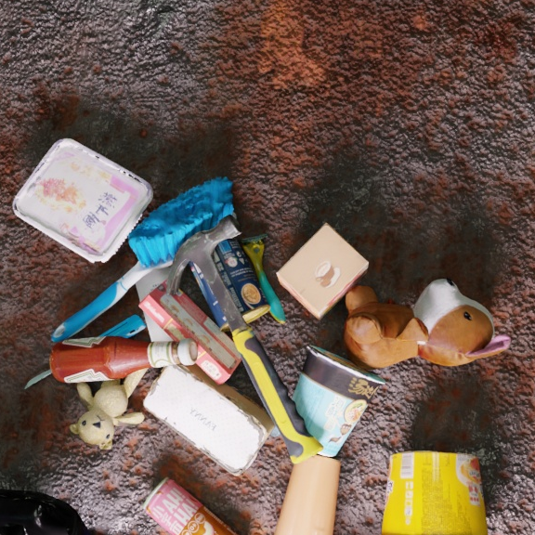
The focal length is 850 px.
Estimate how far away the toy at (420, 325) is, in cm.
108.3
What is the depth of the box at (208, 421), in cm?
114.8
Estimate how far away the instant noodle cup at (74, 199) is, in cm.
120.5
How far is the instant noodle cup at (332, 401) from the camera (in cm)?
111.5
